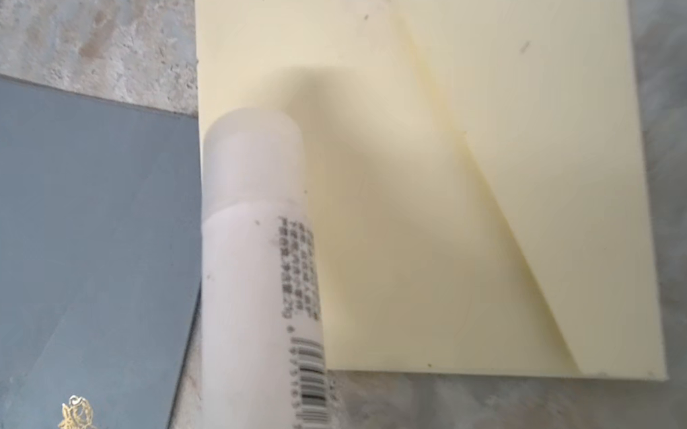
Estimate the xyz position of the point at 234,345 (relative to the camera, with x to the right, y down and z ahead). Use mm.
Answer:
(-20, 23, 79)

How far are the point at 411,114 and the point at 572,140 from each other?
37 mm

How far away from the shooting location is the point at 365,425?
0.403 feet

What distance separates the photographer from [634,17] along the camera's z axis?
12.5 cm

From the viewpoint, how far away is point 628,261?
0.381 feet

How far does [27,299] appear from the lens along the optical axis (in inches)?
5.56

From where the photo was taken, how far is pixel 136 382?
0.132m

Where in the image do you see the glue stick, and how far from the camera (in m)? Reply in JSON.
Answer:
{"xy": [266, 331], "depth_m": 0.080}

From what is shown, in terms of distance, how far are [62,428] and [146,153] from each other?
90 mm

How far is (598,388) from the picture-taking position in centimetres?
11.7

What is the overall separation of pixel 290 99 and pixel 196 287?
59 mm

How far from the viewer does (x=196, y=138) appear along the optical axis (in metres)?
0.139

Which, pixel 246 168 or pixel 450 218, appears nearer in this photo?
pixel 246 168

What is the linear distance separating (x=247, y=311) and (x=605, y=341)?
83 mm

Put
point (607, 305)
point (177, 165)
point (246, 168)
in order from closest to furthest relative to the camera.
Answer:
point (246, 168)
point (607, 305)
point (177, 165)

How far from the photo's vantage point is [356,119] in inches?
5.06

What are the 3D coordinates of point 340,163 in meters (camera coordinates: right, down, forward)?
(-0.002, -0.013, 0.128)

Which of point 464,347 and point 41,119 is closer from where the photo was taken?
point 464,347
